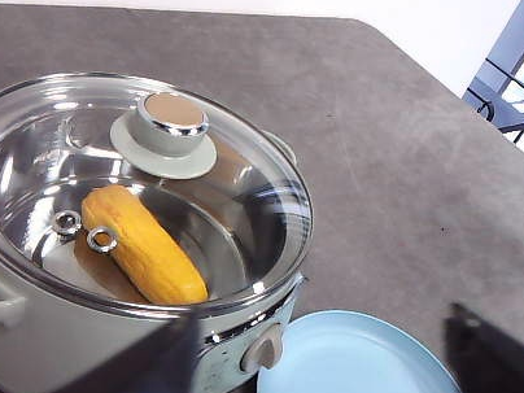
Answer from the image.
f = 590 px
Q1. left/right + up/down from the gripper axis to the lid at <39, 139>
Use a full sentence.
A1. To line the gripper up with the lid at <39, 139> in its own frame, it should move 21.2 centimeters to the left and 3.6 centimeters down.

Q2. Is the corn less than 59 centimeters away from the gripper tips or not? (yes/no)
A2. yes

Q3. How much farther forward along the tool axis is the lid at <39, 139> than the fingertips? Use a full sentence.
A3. To be level with the lid at <39, 139>, the gripper must still advance 31.4 centimeters.

